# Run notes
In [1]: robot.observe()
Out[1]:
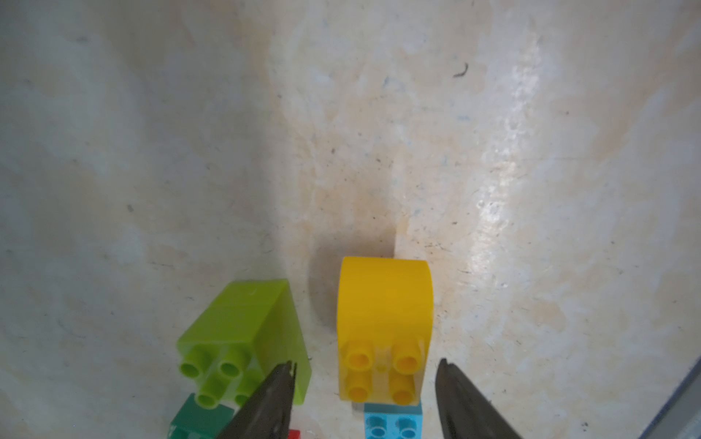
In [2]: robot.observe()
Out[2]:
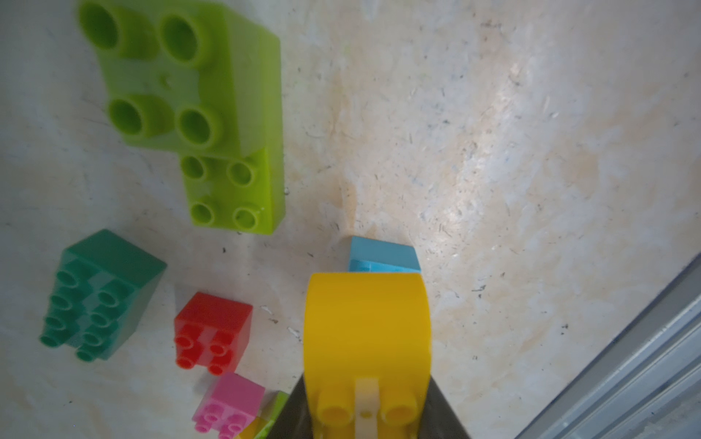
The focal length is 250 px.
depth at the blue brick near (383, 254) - 11.0 centimetres.
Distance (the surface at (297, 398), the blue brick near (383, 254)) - 6.0 centimetres.
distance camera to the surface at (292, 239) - 11.8 centimetres.
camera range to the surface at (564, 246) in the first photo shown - 10.4 centimetres.
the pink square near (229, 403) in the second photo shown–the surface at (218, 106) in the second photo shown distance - 16.7 centimetres.
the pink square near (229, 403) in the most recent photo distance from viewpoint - 15.5 centimetres.
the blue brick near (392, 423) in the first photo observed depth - 13.2 centimetres.
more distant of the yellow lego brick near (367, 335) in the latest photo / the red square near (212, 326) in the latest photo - The red square.
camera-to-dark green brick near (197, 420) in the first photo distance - 15.5 centimetres.
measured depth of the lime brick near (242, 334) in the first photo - 9.2 centimetres.
